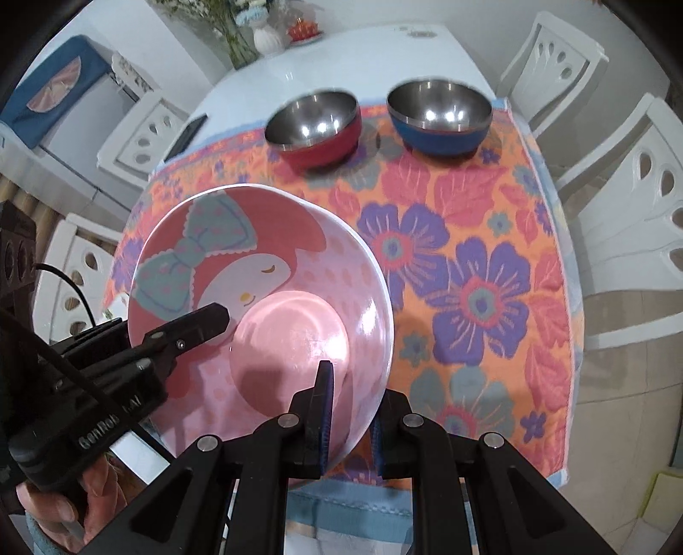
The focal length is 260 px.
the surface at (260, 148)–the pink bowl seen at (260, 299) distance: 12 inches
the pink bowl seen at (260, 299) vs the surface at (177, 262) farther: the pink bowl seen at (260, 299)
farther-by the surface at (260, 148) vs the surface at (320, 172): 2 inches
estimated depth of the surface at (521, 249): 8 inches
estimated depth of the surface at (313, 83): 16 inches
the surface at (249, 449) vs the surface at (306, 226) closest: the surface at (249, 449)
